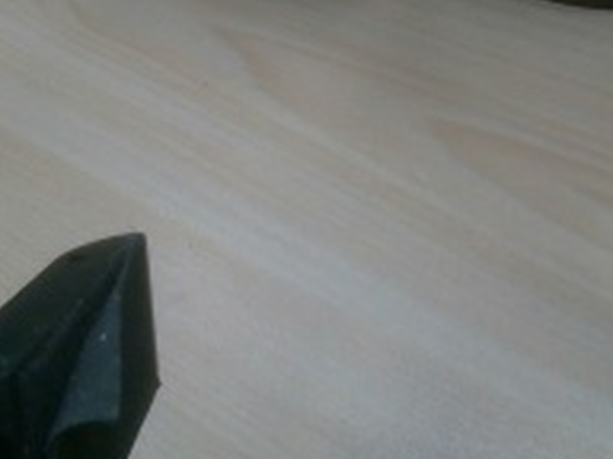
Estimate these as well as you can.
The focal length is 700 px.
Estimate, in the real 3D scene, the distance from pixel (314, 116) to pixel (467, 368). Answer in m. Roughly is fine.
0.09 m.
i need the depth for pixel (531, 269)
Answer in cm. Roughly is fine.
16 cm.
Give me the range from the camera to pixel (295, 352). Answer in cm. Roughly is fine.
16 cm.
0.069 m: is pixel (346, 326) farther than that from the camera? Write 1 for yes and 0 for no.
1
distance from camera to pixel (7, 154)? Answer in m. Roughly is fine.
0.21 m.
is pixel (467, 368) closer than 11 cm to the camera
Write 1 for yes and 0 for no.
0
